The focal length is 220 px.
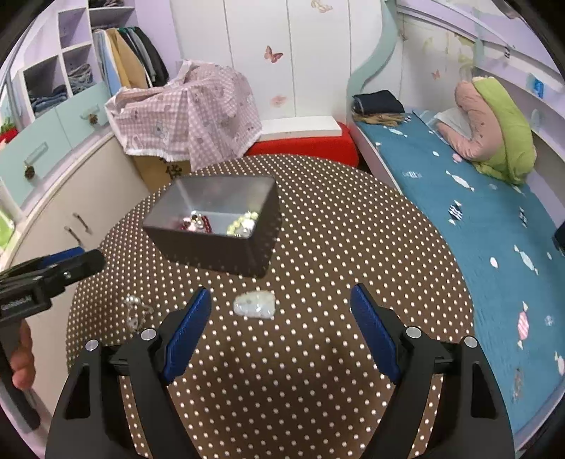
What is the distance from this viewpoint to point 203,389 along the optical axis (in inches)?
6.28

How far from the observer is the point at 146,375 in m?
0.049

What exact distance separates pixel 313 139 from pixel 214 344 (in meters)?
1.302

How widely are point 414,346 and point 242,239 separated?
156 millimetres

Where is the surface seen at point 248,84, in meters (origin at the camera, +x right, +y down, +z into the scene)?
(-0.200, -1.003, 1.197)

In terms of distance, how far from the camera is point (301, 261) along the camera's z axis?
247mm

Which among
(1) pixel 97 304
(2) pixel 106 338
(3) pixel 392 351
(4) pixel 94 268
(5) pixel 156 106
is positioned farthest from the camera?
(5) pixel 156 106

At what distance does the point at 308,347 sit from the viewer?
18.2 centimetres

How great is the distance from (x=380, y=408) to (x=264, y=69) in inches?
66.20

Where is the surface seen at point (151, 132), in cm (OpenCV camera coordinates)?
(-57.6, -46.5, 79.1)

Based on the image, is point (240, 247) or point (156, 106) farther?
point (156, 106)

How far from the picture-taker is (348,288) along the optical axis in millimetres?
217

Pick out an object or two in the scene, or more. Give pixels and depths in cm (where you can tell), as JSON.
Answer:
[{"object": "clear crystal bracelet", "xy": [255, 304]}, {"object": "round table", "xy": [353, 247], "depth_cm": 25.2}, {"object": "blue sheet", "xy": [477, 219]}, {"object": "metal tin", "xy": [215, 222], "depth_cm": 30.3}]

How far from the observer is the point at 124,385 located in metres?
0.155

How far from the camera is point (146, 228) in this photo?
0.221m

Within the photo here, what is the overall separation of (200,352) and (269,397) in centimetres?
8.2

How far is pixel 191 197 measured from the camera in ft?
0.991

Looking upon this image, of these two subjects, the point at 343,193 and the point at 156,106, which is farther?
the point at 156,106
